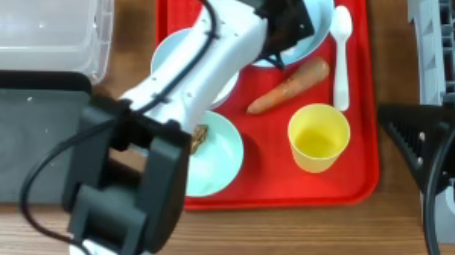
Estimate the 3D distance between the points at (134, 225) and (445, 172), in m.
0.262
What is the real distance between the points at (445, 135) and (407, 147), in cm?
5.9
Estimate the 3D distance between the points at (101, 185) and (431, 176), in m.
0.277
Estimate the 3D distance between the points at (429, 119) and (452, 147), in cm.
2.5
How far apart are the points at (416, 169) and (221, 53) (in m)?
0.223
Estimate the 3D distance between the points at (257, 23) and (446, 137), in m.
0.272
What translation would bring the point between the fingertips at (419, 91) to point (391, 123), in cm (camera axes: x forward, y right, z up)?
-2.9, -2.7, -2.7
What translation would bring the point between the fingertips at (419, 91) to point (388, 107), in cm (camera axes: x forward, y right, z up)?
-3.8, -3.1, -1.6
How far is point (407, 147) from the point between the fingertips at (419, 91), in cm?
6.4
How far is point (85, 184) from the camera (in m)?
0.584
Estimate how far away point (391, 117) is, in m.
0.505
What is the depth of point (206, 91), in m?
0.608
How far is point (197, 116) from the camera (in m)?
0.605
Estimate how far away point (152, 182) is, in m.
0.563
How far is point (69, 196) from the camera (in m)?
0.594
